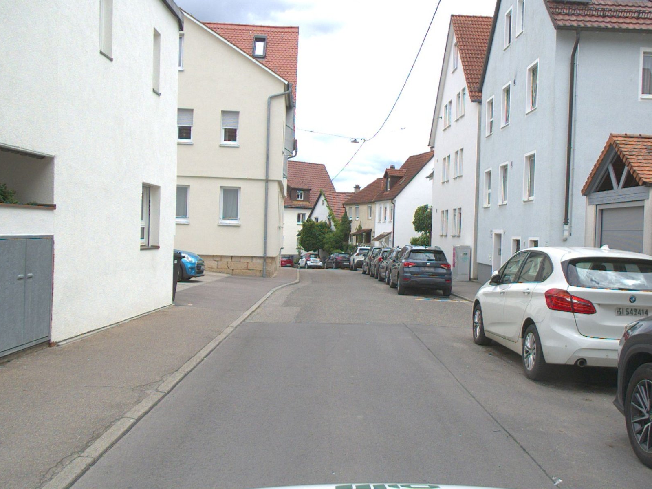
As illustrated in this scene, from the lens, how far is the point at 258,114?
2664 centimetres

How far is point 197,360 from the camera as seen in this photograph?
839 cm

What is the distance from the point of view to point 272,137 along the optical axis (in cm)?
2668

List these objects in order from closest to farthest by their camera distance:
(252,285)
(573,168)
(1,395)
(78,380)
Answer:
(1,395), (78,380), (573,168), (252,285)

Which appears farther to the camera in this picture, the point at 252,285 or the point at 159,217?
the point at 252,285

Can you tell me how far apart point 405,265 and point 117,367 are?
563 inches

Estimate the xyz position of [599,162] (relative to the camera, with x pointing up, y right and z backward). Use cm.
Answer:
(221, 776, -1834)

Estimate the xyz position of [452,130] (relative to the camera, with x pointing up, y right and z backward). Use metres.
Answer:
(5.68, 6.61, -34.08)

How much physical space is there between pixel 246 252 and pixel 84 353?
18464 mm

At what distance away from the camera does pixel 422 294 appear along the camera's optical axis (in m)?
21.1

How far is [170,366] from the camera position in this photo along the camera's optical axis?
783 centimetres

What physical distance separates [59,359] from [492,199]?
2048 cm

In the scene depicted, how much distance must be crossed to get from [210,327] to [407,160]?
177ft

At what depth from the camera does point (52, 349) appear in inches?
329

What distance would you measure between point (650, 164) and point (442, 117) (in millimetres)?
23729

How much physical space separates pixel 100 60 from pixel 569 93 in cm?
1385

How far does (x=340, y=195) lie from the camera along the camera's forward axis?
75503mm

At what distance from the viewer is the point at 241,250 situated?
26804 mm

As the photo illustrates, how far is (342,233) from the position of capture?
68501mm

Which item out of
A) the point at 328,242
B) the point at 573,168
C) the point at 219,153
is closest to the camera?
the point at 573,168

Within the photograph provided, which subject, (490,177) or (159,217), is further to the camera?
(490,177)

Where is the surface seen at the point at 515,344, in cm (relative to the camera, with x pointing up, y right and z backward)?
(-128, 254, -871)
